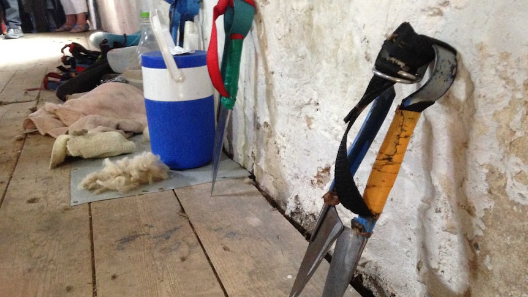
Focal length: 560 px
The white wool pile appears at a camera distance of 1.26 m.
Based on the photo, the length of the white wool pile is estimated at 0.20 m.
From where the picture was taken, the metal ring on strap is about 0.74 m away.
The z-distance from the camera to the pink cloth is 1.63 m.
